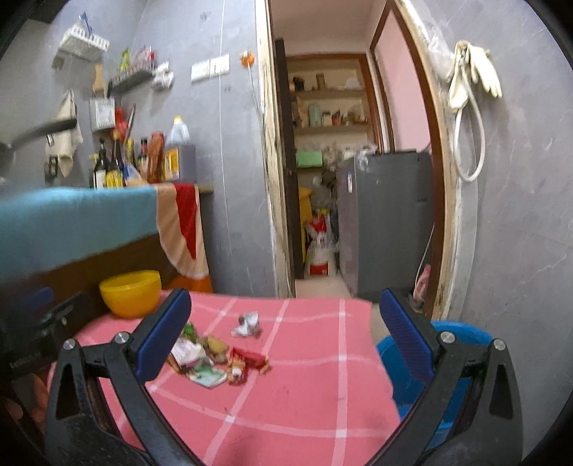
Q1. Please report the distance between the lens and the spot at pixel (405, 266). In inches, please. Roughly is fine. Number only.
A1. 43

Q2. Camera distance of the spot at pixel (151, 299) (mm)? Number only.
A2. 334

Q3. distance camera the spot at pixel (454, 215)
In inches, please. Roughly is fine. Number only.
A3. 26

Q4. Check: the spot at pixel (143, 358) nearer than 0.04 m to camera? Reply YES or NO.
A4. NO.

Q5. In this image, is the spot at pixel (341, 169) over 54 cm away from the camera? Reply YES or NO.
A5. YES.

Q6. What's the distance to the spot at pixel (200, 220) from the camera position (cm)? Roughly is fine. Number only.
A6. 64

